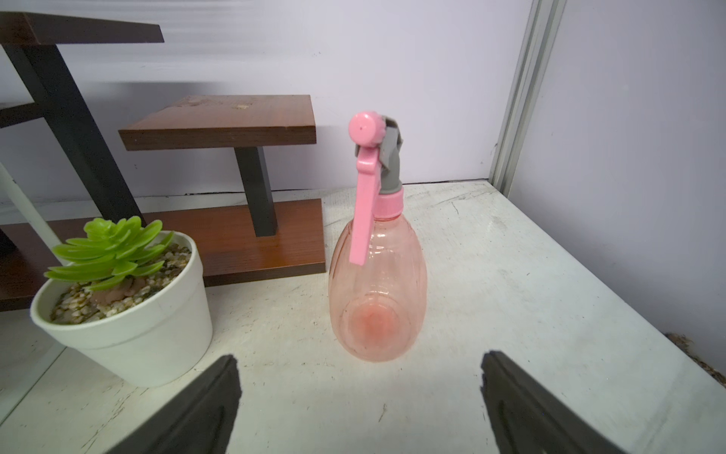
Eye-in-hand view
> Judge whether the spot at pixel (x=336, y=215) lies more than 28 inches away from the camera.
no
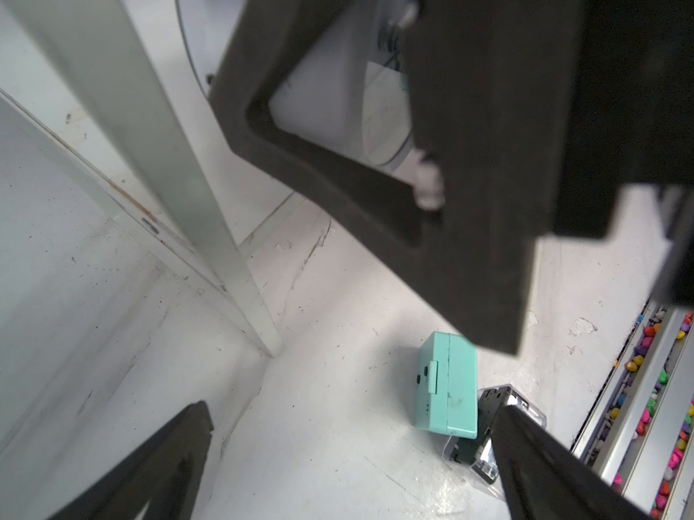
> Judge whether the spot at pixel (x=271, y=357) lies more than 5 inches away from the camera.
yes
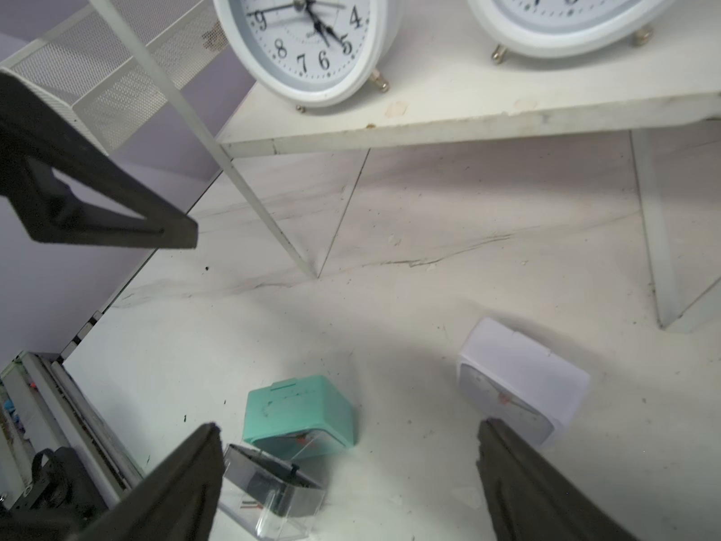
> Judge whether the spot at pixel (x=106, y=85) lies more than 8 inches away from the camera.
yes
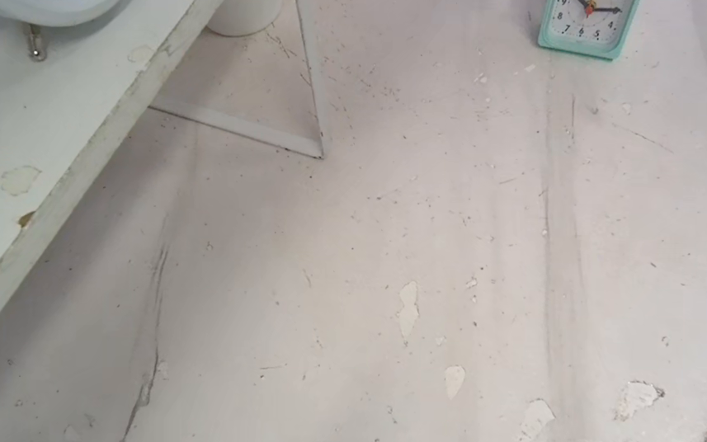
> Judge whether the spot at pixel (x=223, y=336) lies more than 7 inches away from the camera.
yes
